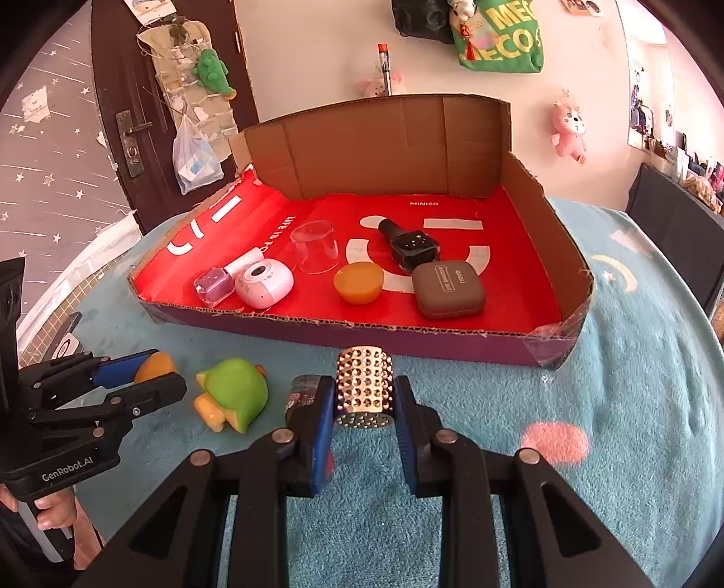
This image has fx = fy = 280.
So how far is the small silver studded cylinder at (364, 391) from the black smartwatch at (410, 247)? Round it.

roughly 14 centimeters

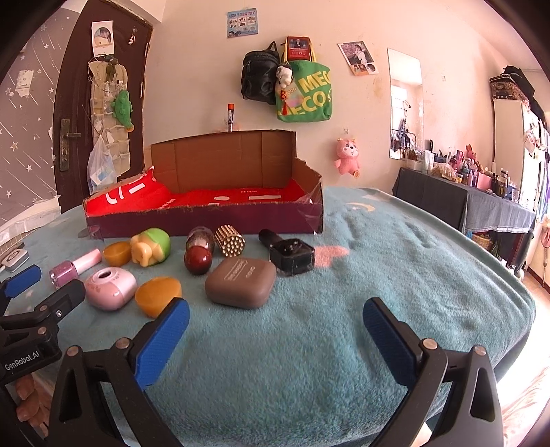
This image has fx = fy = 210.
So how far is the brown case at (241, 282) from the black bottle at (290, 254)? Round it.

roughly 5 centimeters

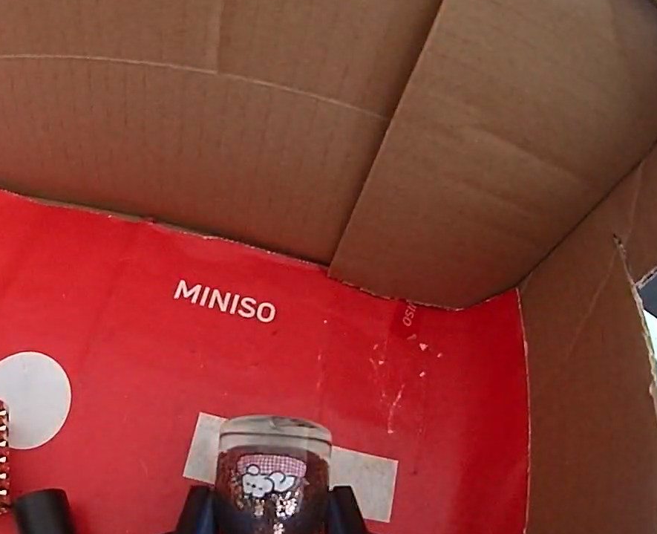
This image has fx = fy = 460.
So how far is the glitter bottle at (272, 486) from the point at (263, 300)? Round it.

roughly 7 centimeters

